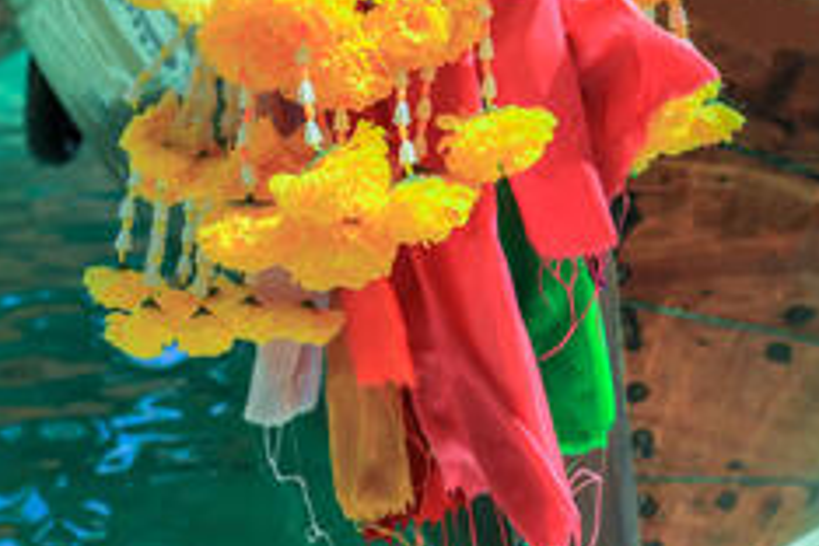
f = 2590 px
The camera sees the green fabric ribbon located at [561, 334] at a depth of 1.85 m.
